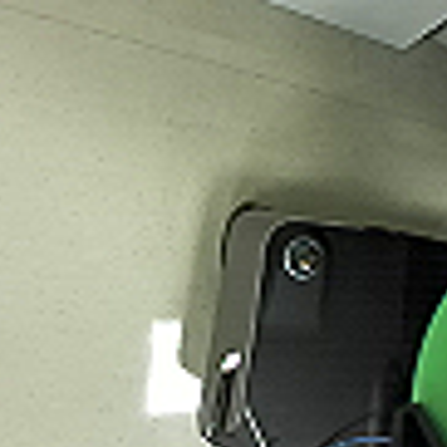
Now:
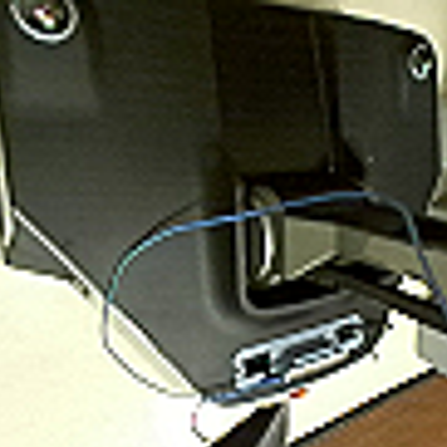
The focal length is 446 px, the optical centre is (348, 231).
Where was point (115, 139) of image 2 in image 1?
[324, 355]
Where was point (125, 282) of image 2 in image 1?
out of view
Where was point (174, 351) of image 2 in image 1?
out of view
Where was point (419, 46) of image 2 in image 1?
out of view
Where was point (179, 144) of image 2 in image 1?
[369, 364]
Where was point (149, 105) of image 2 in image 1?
[354, 329]
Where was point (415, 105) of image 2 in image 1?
out of view
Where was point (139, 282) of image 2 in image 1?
out of view
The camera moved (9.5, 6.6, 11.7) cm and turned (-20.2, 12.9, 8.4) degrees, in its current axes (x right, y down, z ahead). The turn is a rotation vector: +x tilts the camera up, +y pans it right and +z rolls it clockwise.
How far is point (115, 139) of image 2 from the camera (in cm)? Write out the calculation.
Same point in image 1: (324, 355)
Lens distortion: small
With the camera's turn undone = (324, 355) rotated by (20.2, -12.9, -8.4) degrees = (229, 206)
Parallax in x = 229 - 115 = 114 px
Pixels from centre = 229 - 348 = -119 px
Depth = (focal length · move right - pixels from centre · move ahead) / parallax = (446 · 9.5 - (-119) · 11.7) / 114 = (4237 - (-1392.3)) / 114 = 5629.3 / 114 = 49.4 cm
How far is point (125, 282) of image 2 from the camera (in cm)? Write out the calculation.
Same point in image 1: out of view, so can't triangulate
Depth ≈ 49.6 cm
